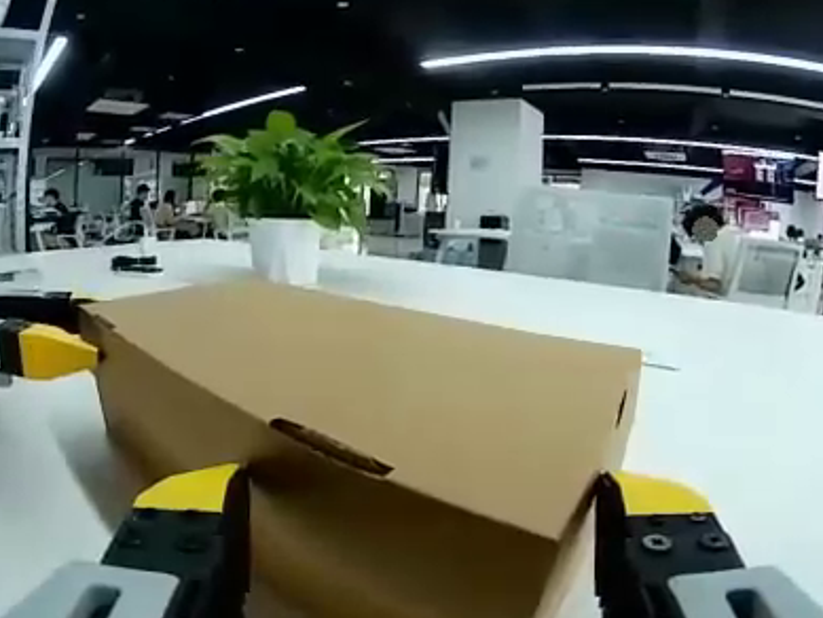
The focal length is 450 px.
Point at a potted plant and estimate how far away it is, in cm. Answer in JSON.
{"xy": [293, 180], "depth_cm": 78.0}
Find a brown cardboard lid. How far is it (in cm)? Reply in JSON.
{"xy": [489, 420], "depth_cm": 11.8}
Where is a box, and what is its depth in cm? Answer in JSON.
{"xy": [428, 451], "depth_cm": 10.1}
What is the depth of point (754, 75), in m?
3.28
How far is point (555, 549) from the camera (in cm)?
6.9
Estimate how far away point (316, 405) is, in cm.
12.3
